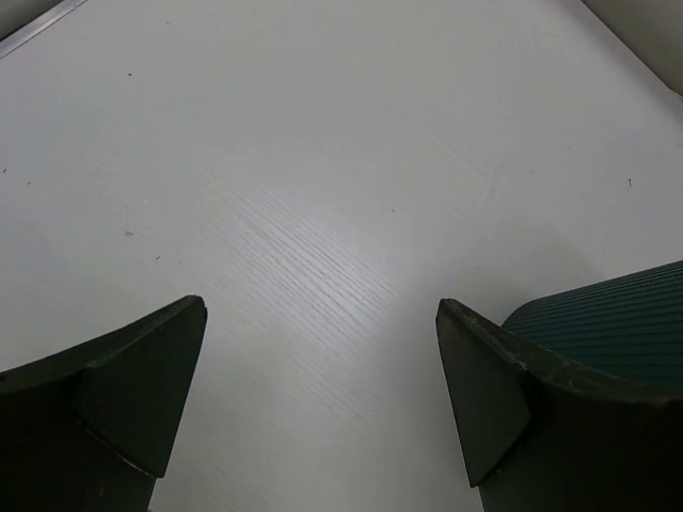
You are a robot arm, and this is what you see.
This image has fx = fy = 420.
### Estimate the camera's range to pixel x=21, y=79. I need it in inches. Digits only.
12.1

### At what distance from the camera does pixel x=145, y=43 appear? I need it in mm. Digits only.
340

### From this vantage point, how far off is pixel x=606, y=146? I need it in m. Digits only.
0.473

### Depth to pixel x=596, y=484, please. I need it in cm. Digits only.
6.2

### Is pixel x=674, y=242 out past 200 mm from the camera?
yes

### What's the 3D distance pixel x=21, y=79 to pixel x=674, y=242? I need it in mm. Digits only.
653

